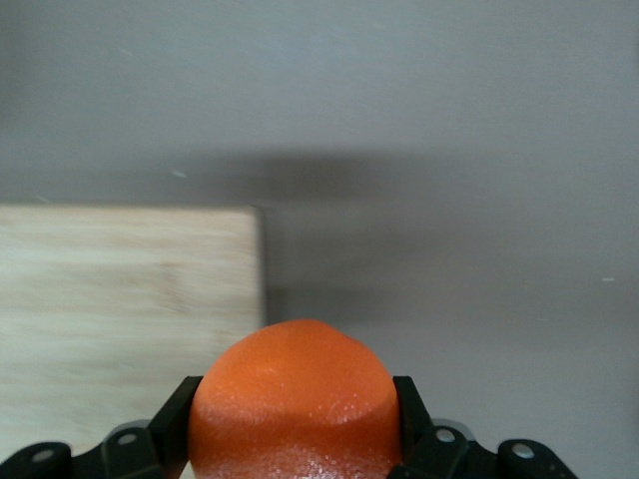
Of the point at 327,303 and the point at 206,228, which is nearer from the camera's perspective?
the point at 206,228

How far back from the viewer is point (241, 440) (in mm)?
115

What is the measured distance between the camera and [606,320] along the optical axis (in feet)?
0.966

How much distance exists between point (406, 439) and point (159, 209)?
0.633ft

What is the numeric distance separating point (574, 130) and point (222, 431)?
0.871 ft

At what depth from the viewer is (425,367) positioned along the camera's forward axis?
0.986 ft

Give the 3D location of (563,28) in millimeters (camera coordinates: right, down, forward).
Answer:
(142, -127, 226)

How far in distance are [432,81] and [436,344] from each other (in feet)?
0.613

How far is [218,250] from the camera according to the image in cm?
24.6

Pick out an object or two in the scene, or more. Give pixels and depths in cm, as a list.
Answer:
- board (121, 300): 25.4 cm
- orange (295, 404): 11.7 cm

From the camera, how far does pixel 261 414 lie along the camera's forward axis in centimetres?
11.7

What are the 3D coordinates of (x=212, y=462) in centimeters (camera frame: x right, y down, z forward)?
(-3.4, 6.7, 11.7)

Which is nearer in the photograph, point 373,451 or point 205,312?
point 373,451

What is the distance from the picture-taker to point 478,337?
294 mm

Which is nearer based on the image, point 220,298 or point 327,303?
point 220,298

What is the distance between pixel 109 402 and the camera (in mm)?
281

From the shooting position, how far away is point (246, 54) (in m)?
0.223

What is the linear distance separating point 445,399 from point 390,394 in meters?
0.211
